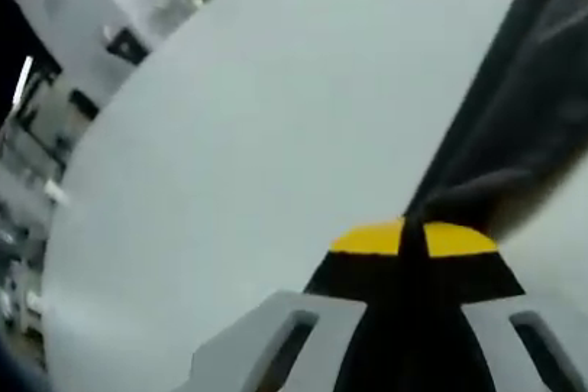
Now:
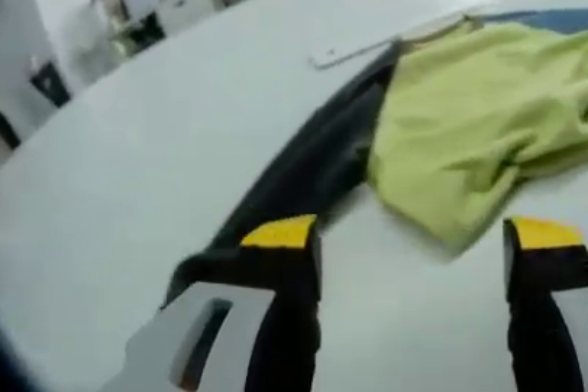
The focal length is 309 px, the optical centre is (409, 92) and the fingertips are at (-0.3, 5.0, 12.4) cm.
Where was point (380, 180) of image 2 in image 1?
out of view
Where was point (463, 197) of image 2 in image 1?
out of view
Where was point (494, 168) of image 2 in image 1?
out of view
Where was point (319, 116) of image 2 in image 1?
out of view
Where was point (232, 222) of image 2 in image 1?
[460, 142]
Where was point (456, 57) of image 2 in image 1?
out of view
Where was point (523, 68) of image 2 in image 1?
out of view
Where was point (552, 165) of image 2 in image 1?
out of view
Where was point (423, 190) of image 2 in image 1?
out of view
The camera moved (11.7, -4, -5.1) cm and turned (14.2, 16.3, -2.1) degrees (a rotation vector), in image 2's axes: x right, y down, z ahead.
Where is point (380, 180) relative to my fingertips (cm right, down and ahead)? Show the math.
Same point in image 1: out of view, so can't triangulate
Estimated depth ≈ 21.9 cm
Right of the camera ≈ -2.2 cm
Down from the camera ≈ 6.4 cm
Offset = (right, down, depth) - fingertips = (-2.2, 6.4, 21.9) - (-0.3, 5.0, 12.4) = (-1.9, 1.4, 9.5) cm
Between the fingers? no
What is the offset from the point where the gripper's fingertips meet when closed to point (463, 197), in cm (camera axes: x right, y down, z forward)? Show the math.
Same point in image 1: out of view, so can't triangulate
Estimated depth ≈ 19.0 cm
Right of the camera ≈ 3.5 cm
Down from the camera ≈ 6.8 cm
Offset = (right, down, depth) - fingertips = (3.5, 6.8, 19.0) - (-0.3, 5.0, 12.4) = (3.8, 1.8, 6.6) cm
Between the fingers? no
